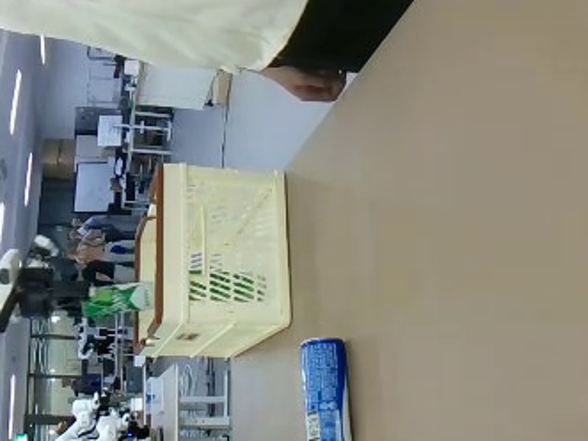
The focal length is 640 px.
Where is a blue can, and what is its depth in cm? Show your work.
Pixel: (322, 356)
Edges: (304, 397), (347, 394)
Span in the image = √((347 - 304)² + (397 - 394)²) = 43 px
Physical span ≈ 5.1 cm
Depth = focal length · physical span / span in the image = 640 · 5.1 / 43 = 75.9 cm
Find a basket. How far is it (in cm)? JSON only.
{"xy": [212, 246], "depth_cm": 95.1}
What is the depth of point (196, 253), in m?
0.942
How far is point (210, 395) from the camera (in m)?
3.699
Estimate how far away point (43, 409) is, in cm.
477.2
